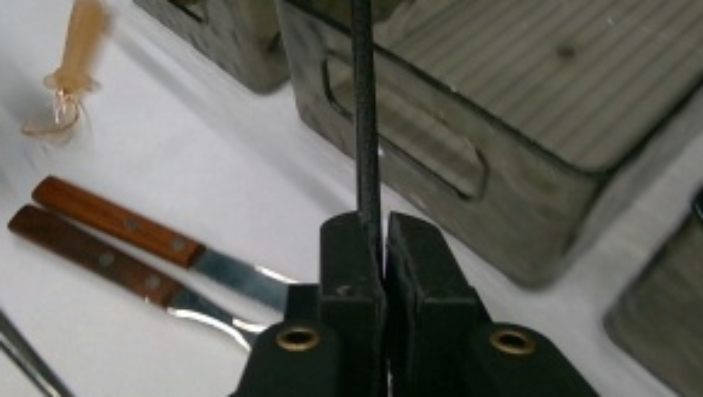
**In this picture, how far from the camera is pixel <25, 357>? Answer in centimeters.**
20.8 cm

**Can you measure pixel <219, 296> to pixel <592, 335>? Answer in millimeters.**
147 mm

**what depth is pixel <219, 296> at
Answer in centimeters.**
21.9 cm

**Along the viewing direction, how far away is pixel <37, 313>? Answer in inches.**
8.7 in

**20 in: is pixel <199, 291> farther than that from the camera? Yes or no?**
no

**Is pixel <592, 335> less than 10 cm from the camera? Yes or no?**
no

